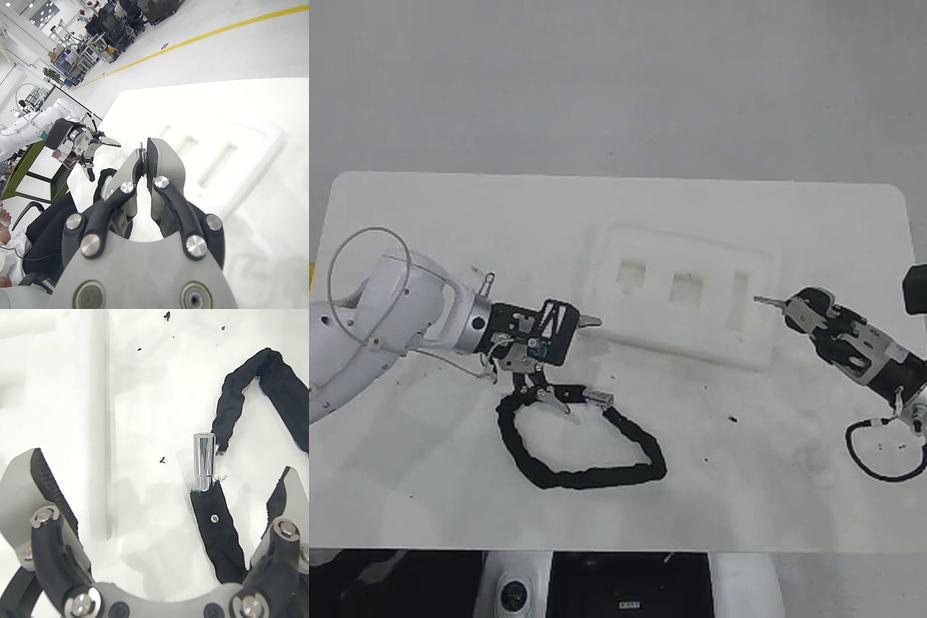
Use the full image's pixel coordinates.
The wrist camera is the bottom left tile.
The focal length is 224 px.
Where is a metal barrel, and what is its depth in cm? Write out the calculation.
Position in the image: (204, 461)
Edges: (203, 492), (205, 433)
Apparent size = √((205 - 203)² + (492 - 433)²) = 59 px
Actual size ≈ 5.1 cm
Distance = focal length × actual size / apparent size = 224 × 5.1 / 59 = 19.4 cm
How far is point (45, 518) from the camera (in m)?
0.084
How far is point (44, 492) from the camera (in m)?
0.093
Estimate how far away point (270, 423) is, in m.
0.232
